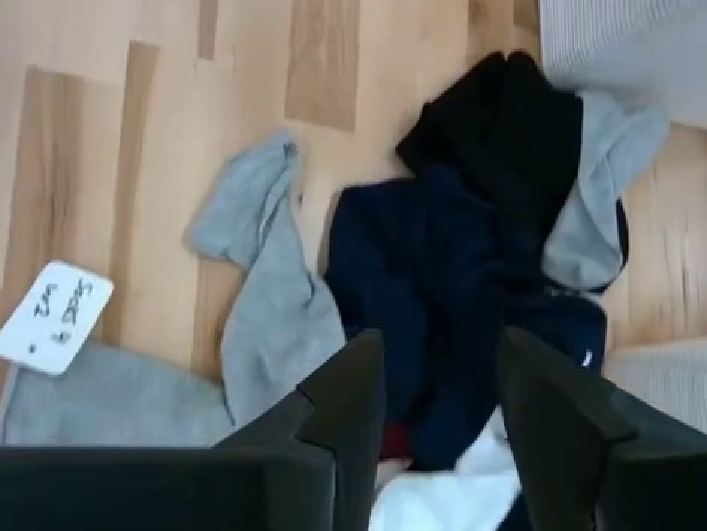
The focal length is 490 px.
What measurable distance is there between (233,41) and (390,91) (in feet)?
0.34

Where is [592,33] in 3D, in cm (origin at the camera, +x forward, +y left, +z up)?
(32.3, -16.7, 16.1)

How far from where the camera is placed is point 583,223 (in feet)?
1.13

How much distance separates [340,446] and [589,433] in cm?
3.3

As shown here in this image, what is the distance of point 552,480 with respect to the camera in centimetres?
7.4

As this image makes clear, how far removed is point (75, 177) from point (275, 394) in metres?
0.15

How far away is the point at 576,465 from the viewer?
6.6 cm

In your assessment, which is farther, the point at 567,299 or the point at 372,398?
the point at 567,299

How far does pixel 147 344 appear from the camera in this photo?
263 millimetres

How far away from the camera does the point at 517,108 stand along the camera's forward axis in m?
0.33

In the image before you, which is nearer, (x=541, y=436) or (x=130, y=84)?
(x=541, y=436)

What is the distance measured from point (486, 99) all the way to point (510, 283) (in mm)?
133

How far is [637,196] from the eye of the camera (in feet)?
1.37

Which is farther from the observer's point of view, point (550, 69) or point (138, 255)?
point (550, 69)

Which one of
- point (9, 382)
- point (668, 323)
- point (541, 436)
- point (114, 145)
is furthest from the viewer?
point (668, 323)

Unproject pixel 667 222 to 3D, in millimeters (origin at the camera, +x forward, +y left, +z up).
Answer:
(430, -295, 41)

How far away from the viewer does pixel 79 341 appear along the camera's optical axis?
23.8 cm

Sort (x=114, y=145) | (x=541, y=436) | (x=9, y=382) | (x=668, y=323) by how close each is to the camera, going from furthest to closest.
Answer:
(x=668, y=323), (x=114, y=145), (x=9, y=382), (x=541, y=436)

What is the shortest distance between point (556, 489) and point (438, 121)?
27.3 cm

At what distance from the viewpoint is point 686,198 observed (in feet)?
1.46

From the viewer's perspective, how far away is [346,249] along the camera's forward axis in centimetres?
28.9

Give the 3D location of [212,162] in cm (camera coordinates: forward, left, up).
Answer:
(28.2, 7.9, 5.9)

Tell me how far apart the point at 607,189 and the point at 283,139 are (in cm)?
22.8
